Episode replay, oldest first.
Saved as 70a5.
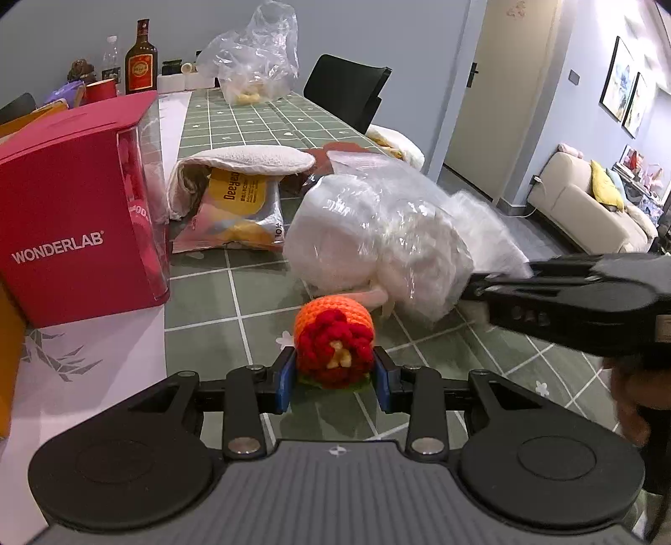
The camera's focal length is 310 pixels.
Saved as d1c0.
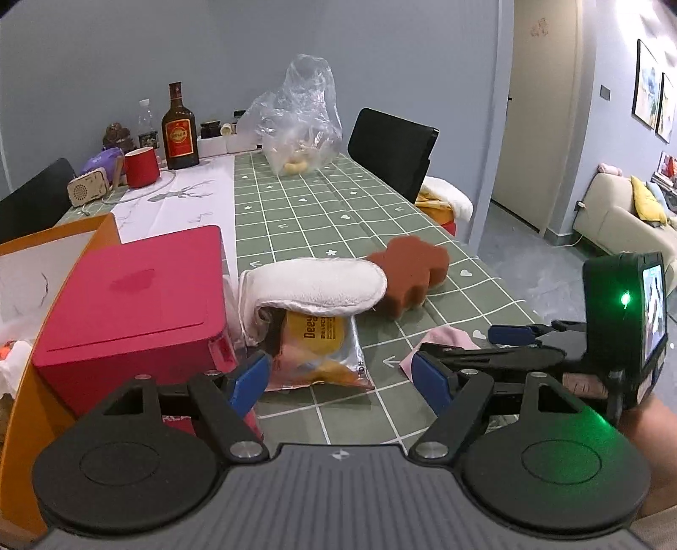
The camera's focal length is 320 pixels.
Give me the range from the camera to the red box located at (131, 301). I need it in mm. 146 millimeters
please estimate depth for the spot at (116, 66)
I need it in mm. 624 millimeters
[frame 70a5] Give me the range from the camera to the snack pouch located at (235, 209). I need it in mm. 223 millimeters
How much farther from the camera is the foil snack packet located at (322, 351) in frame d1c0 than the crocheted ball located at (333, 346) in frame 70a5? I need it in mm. 119 millimeters
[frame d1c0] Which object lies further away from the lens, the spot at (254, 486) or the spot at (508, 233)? the spot at (508, 233)
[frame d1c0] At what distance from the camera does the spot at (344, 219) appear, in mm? 495 millimeters
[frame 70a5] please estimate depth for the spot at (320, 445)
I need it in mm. 62 millimeters
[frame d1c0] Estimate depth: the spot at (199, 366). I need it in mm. 138 millimeters
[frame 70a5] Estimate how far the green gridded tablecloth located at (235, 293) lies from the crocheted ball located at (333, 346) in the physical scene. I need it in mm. 104 millimeters
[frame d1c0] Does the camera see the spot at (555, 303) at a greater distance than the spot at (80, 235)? yes
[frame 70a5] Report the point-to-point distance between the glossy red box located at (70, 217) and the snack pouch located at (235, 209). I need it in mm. 125 millimeters
